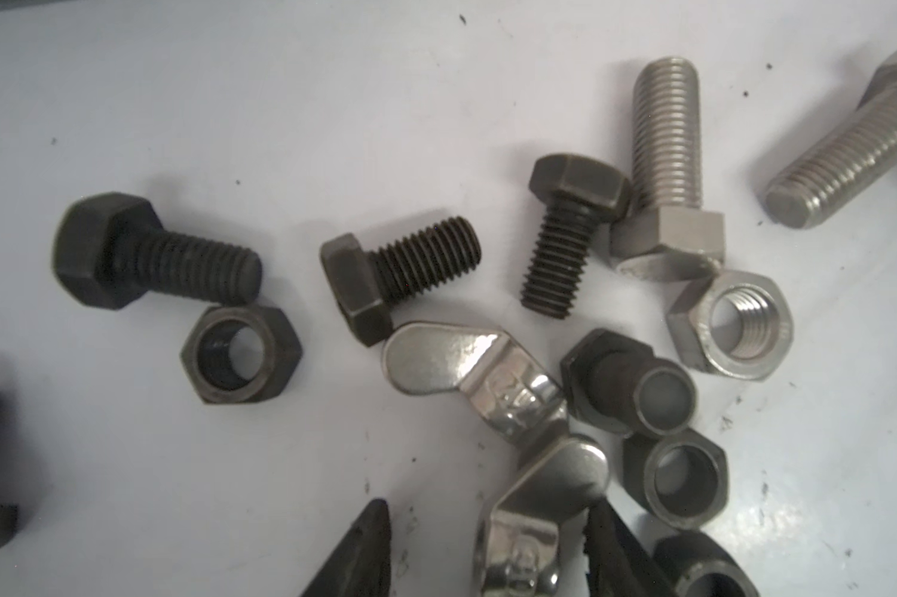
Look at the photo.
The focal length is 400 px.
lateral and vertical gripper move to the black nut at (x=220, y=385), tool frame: left 2.3 in; up 1.2 in
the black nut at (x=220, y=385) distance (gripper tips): 2.7 in
